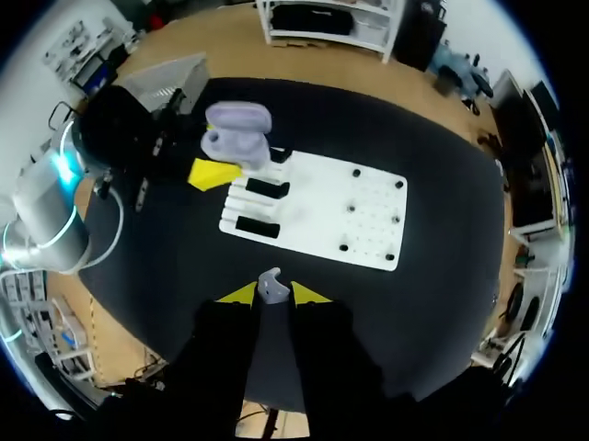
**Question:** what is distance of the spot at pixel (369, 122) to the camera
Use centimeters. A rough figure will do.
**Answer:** Roughly 32 cm.

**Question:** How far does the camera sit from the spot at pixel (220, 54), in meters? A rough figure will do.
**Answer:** The depth is 1.40 m.

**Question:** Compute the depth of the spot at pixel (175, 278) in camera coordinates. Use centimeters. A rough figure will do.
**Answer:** Maybe 31 cm.

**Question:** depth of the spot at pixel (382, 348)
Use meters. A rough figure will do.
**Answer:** I'd say 0.25 m.

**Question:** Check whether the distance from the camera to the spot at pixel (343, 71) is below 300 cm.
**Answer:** yes

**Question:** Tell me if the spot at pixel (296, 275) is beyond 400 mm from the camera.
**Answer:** no

